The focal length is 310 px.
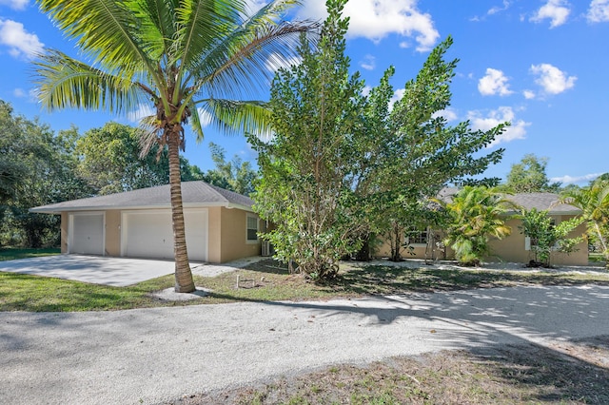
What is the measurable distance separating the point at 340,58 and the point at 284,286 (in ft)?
18.6

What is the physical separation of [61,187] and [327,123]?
23.8 metres

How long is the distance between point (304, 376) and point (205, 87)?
21.5 ft

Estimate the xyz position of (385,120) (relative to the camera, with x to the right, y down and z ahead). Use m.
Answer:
(2.07, -2.09, 7.91)

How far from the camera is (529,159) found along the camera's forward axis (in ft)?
110

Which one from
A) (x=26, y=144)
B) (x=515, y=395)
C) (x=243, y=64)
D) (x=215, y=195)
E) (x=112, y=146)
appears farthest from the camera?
(x=112, y=146)

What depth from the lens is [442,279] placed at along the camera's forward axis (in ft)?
31.5

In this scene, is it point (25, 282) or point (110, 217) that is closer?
point (25, 282)

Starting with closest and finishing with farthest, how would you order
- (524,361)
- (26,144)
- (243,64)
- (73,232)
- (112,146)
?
(524,361) → (243,64) → (73,232) → (26,144) → (112,146)

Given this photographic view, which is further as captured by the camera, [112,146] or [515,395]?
[112,146]

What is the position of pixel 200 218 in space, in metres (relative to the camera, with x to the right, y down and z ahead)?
(-4.26, 0.64, 12.72)

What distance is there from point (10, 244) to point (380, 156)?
26992 millimetres

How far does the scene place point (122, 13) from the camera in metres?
5.57

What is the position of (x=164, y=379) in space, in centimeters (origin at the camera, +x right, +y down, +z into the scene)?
(-142, 179, 314)

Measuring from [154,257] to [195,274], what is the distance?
4960mm

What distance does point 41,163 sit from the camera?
20.3 m

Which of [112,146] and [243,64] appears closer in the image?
[243,64]

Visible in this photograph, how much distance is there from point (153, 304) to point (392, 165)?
6105mm

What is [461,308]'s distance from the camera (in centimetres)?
633

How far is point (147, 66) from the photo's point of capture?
617 centimetres

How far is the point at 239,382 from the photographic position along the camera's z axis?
3.11m

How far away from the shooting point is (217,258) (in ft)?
39.6

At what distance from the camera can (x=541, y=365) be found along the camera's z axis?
3645 millimetres
